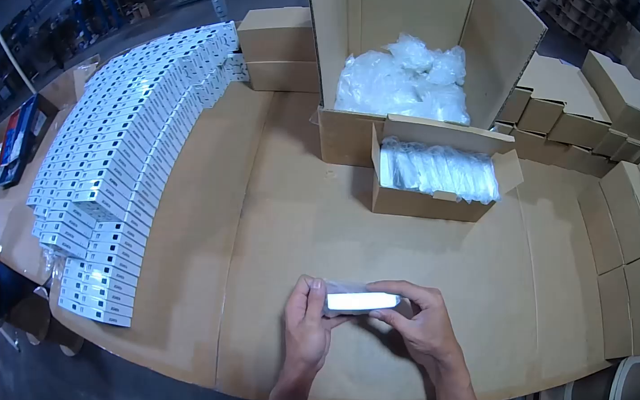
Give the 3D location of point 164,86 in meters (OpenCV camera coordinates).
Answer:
(-0.343, -0.256, 0.504)

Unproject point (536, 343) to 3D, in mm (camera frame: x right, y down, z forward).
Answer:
(416, 269, 355)

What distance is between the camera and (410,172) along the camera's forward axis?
43.0cm

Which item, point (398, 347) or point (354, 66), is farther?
point (354, 66)

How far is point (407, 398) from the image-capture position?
34.7 centimetres

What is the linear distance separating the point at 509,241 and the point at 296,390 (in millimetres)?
478

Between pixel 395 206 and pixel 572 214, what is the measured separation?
490 millimetres

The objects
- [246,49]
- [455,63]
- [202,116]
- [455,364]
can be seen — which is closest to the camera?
[455,364]

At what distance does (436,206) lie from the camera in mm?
484

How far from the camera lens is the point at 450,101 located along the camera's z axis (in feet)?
1.67

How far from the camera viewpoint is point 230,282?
46.0 centimetres

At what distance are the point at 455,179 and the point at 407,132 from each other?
11.3 cm

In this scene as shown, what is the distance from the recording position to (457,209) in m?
0.48

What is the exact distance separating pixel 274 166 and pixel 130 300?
16.15 inches

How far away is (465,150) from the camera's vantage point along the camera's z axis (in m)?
0.43

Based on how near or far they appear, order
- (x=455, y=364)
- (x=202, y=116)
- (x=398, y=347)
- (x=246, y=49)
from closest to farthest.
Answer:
(x=455, y=364) < (x=398, y=347) < (x=246, y=49) < (x=202, y=116)

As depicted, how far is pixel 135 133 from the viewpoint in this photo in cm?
45.0

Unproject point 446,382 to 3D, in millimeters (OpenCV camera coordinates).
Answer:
(171, 248, 288)

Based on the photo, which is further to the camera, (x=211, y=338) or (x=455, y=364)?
(x=211, y=338)

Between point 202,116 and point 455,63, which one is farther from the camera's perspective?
point 202,116

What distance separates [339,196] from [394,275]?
17.9 cm

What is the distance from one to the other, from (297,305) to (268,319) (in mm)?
129

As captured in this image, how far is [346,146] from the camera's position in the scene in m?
0.49
